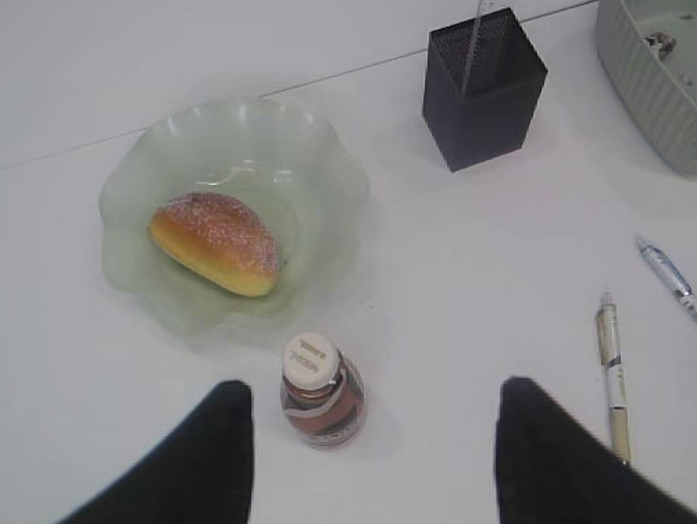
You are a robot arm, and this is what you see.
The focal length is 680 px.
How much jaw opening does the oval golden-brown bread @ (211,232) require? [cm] 6.7cm
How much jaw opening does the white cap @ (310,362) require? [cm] 3.1cm
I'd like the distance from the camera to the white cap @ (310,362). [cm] 38.2cm
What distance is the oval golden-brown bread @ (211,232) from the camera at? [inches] 20.9in
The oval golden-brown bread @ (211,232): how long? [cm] 10.5cm
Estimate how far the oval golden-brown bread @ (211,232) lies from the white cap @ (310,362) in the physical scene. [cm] 18.9cm
